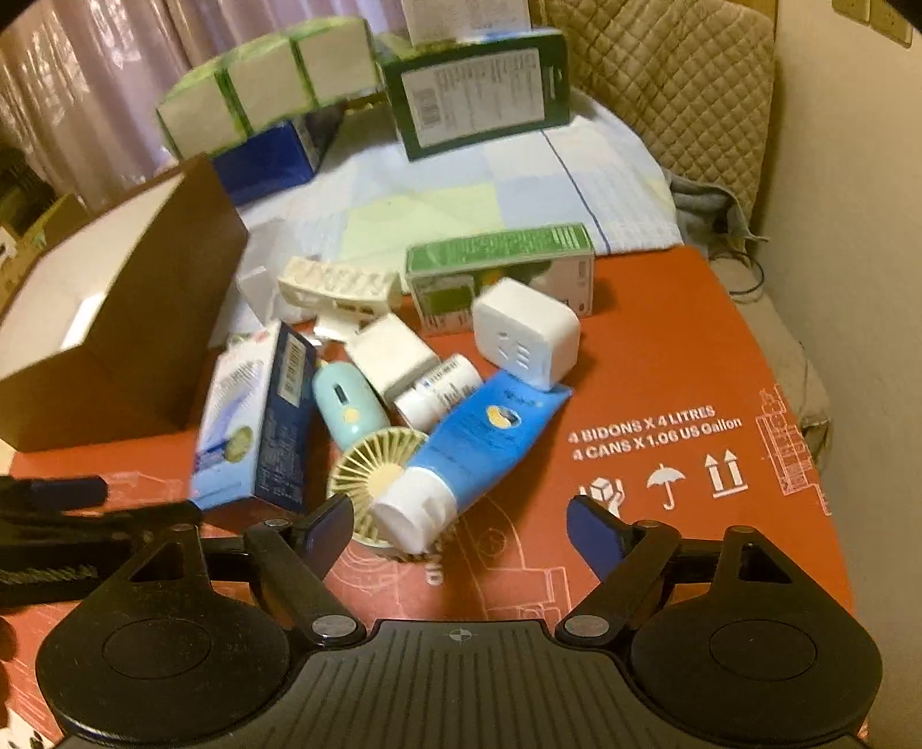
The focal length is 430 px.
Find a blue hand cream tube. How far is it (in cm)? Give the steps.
Location: (482, 441)
Endpoints: (440, 424), (496, 483)
Apparent span = √((496 - 440)² + (483 - 424)²) = 81 px
Real span ≈ 3.9 cm
Depth = focal length × real span / apparent span = 430 × 3.9 / 81 = 20.7 cm
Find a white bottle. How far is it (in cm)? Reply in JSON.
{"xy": [453, 381], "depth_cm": 23.9}
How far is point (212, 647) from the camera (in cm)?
4.6
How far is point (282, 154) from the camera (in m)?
0.41
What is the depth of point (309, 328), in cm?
32.3
